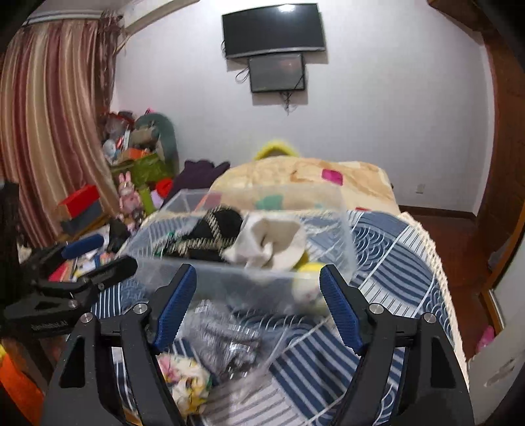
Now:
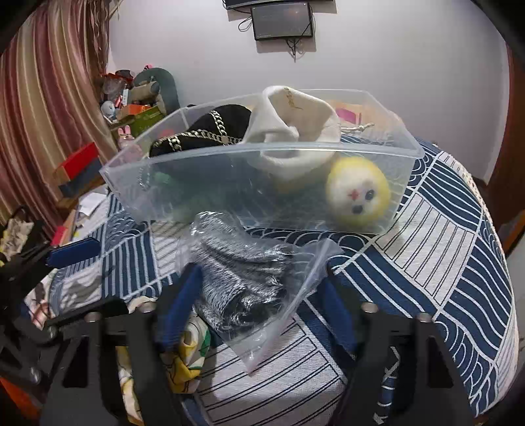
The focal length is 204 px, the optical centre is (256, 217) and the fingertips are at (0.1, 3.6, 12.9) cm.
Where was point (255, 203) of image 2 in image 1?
[241, 293]
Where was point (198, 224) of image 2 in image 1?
[198, 309]
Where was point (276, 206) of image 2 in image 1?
[256, 294]
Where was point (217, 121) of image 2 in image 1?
[214, 226]
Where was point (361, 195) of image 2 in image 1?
[314, 295]
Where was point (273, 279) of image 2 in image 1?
[252, 349]
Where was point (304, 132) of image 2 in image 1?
[278, 241]
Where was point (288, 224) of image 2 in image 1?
[265, 306]
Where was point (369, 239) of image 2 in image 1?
[322, 319]
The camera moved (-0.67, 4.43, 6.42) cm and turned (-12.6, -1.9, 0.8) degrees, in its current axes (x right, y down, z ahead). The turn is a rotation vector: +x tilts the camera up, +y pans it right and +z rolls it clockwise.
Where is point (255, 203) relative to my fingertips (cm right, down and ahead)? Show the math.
In image 1: (241, 293)
Lens distortion: too large to triangulate
Estimated depth ≈ 13.7 cm
Right of the camera = (x - centre x) * depth / focal length = (255 - 256) * 13.7 / 204 = -0.1 cm
Down from the camera = (y - centre y) * depth / focal length = (203 - 217) * 13.7 / 204 = -0.9 cm
From the fingertips = (right, down, depth) - fingertips = (-0.1, -0.9, 13.7) - (0.1, 3.6, 12.9) = (-0.2, -4.5, 0.8) cm
If I closed now, would that point be between the fingertips? no
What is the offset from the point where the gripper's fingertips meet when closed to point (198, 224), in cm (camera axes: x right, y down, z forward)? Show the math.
In image 1: (198, 309)
Lens distortion: too large to triangulate
Estimated depth ≈ 13.0 cm
Right of the camera = (x - centre x) * depth / focal length = (198 - 256) * 13.0 / 204 = -3.7 cm
Down from the camera = (y - centre y) * depth / focal length = (224 - 217) * 13.0 / 204 = 0.4 cm
From the fingertips = (right, down, depth) - fingertips = (-3.7, 0.4, 13.0) - (0.1, 3.6, 12.9) = (-3.8, -3.2, 0.1) cm
If I closed now, would that point be between the fingertips? no
